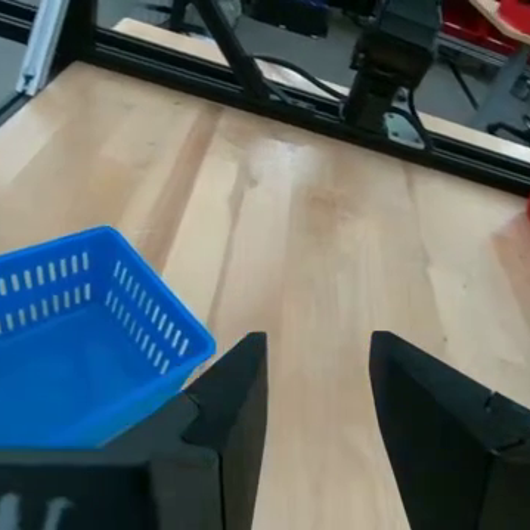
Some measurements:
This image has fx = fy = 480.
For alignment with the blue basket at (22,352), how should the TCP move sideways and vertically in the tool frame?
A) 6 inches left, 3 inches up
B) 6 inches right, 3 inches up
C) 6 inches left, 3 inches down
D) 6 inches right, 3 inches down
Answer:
C
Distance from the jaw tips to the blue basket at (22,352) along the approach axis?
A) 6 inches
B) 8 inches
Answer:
A
